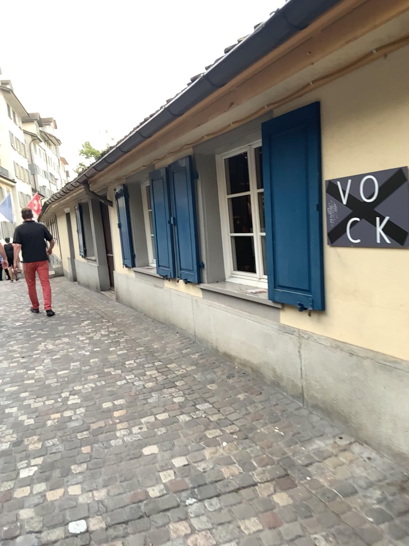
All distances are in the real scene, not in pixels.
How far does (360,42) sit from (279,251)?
143 centimetres

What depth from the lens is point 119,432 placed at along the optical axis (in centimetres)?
296

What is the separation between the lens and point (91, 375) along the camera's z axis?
4.11 meters

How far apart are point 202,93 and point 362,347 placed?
6.29 feet

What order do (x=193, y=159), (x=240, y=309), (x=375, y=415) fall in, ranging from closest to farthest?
(x=375, y=415), (x=240, y=309), (x=193, y=159)

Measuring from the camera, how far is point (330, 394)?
9.28 feet

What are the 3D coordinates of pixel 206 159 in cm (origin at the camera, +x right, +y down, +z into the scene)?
(1, -106, 434)

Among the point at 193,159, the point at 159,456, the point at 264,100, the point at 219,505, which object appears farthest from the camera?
the point at 193,159

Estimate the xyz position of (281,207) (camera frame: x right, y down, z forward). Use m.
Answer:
(0.51, -0.43, 3.06)

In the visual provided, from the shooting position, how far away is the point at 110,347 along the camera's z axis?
498 cm

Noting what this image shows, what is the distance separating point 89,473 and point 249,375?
1591 mm

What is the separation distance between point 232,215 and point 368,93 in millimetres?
2315

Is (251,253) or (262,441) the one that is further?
(251,253)

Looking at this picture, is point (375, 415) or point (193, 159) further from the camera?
point (193, 159)

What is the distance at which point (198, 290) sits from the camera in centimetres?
454

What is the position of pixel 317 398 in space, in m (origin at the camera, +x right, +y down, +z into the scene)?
(0.73, 0.83, 2.97)

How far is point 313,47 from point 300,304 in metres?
1.53

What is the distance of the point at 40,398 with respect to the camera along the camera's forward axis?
364 centimetres

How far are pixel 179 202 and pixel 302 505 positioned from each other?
10.6 feet

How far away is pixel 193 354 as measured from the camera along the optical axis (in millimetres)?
4457

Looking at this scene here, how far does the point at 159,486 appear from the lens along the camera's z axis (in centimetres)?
236

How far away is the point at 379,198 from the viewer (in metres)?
2.28

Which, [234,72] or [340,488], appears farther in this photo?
[234,72]
